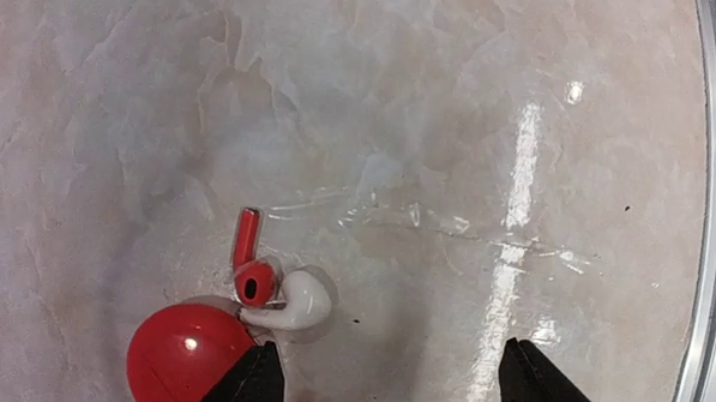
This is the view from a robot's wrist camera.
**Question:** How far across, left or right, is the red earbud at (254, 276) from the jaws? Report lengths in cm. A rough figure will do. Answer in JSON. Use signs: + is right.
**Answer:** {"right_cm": -4}

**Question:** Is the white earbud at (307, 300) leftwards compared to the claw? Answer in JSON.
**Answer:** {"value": true}

